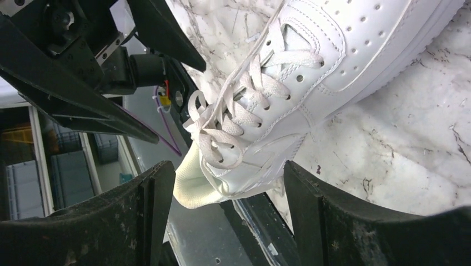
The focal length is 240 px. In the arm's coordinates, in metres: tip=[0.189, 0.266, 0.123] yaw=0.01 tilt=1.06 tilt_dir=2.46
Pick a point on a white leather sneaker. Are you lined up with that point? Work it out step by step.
White leather sneaker: pixel (336, 45)
Going straight down, the gripper lands at: (286, 147)
Offset right in the picture ≈ 0.037 m
Offset up in the picture ≈ 0.069 m
Picture right, in the arm's axes = (cos(yaw), sin(yaw)) = (cos(0.01), sin(0.01)) = (1.000, 0.010)
Picture up, in the arm's axes = (-sin(yaw), cos(yaw)) = (-0.010, 1.000)
Move = offset right × picture right + offset up × picture up = 0.037 × (1.000, 0.010) + 0.069 × (-0.010, 1.000) = (0.036, 0.069) m
Goal = tip + move = (0.189, 0.266) + (0.036, 0.069) = (0.225, 0.335) m
Length of the move = √(0.036² + 0.069²) = 0.078 m
Lined up (within 0.02 m)? 0.078 ≥ 0.02, so no
